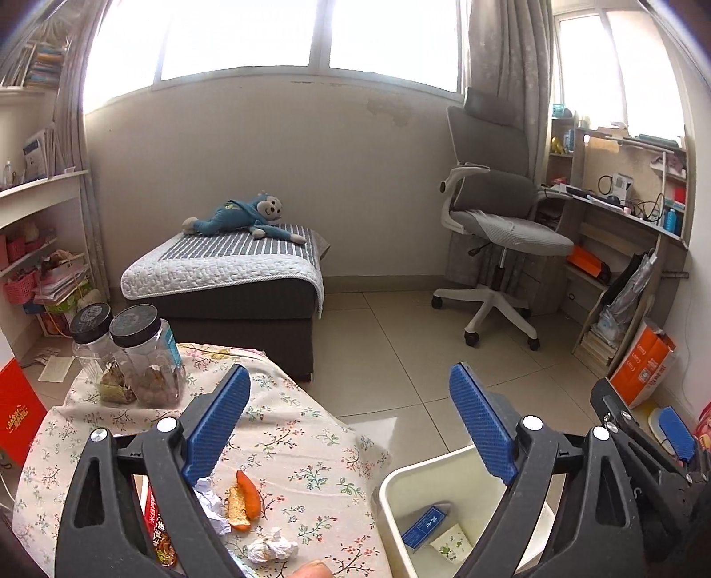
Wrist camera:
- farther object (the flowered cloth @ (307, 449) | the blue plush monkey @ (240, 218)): blue plush monkey
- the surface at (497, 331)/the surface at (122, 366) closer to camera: surface at (122, 366)
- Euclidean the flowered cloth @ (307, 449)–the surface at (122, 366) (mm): 314
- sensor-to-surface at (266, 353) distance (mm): 719
